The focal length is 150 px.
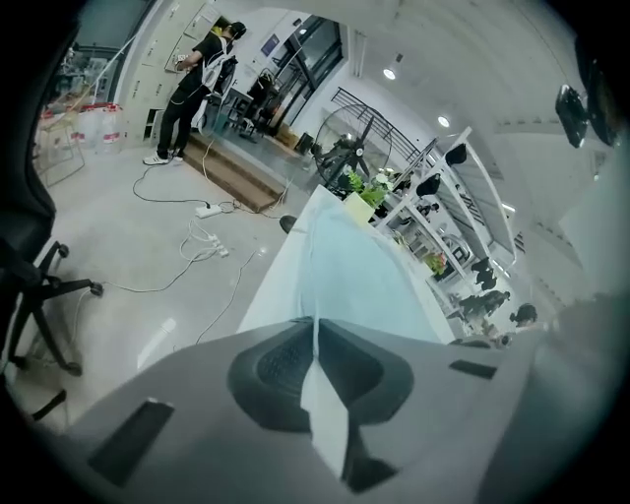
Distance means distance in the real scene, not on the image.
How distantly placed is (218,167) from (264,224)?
0.94m

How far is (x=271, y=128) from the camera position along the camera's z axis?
4094 millimetres

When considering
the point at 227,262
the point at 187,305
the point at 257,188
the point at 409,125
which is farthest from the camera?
the point at 409,125

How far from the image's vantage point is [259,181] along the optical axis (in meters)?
1.62

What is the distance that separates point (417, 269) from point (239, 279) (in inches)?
39.96

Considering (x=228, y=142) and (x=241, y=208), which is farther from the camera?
(x=228, y=142)

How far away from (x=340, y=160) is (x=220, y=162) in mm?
1457

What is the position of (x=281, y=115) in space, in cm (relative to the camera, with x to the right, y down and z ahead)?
(-111.0, -447.4, 393.1)

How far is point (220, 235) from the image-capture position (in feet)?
3.38

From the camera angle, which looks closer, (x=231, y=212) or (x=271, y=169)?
(x=231, y=212)

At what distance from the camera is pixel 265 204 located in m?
1.53

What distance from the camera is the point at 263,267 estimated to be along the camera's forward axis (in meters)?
1.10

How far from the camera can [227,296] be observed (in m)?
0.80

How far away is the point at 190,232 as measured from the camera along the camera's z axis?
34.17 inches

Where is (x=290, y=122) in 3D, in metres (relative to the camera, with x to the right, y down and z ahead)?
(-0.906, -4.923, 4.723)

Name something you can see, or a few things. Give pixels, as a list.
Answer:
- towel (355, 266)

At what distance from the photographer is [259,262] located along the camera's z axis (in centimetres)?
111.0

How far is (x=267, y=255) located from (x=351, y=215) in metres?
0.92
